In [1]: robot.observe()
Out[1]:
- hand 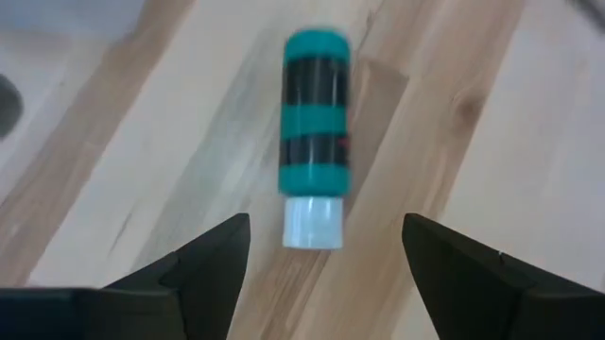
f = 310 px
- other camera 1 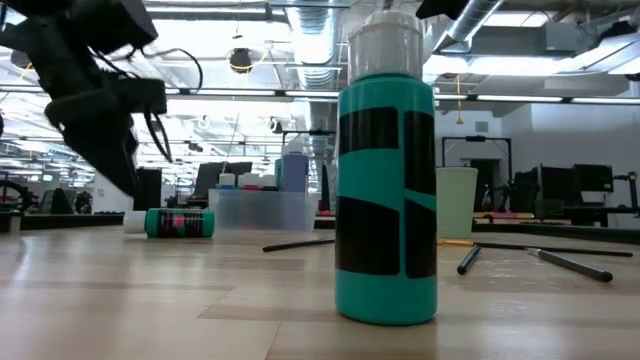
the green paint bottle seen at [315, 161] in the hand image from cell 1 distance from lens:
12.9 cm.
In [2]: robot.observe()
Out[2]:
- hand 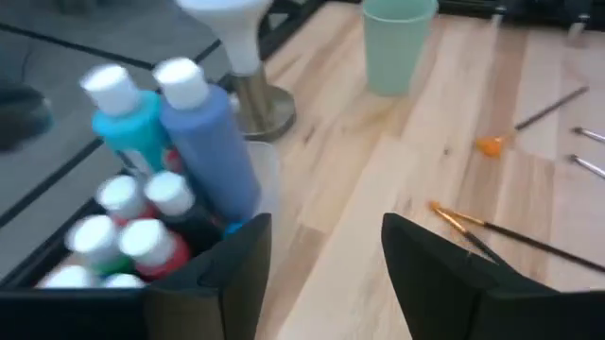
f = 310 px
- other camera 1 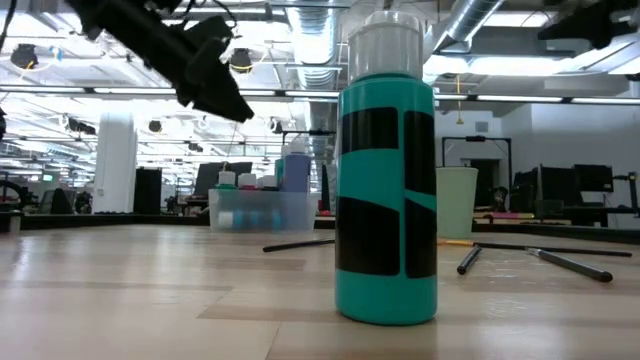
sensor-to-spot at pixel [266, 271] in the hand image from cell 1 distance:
15.3 cm.
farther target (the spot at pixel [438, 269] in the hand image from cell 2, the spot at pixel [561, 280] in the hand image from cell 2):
The spot at pixel [561, 280] in the hand image from cell 2.
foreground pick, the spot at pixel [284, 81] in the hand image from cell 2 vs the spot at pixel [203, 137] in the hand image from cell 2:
The spot at pixel [203, 137] in the hand image from cell 2.
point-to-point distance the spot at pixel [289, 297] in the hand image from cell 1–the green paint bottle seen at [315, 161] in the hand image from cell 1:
7.1 cm.
